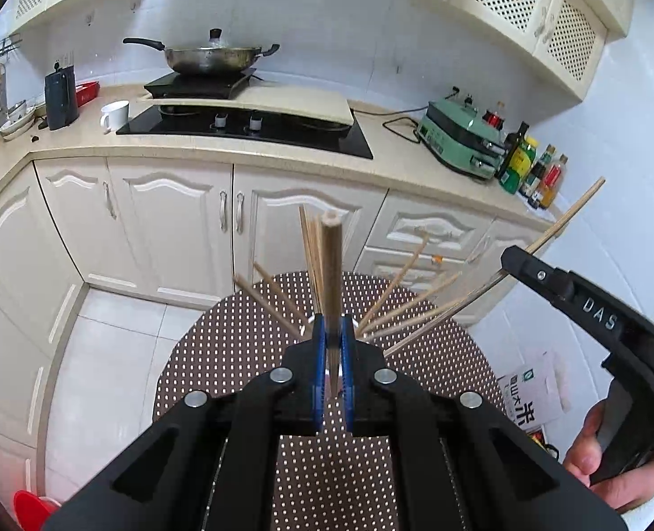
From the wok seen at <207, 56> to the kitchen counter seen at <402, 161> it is 0.642 metres.
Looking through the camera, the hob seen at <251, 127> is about 0.634 metres away.
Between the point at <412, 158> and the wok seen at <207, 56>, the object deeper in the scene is the point at <412, 158>.
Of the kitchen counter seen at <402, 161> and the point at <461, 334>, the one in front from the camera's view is the point at <461, 334>.
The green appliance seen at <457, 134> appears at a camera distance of 0.727 metres.
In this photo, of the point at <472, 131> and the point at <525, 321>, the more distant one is the point at <525, 321>.
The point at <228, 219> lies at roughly 0.732 metres from the camera.
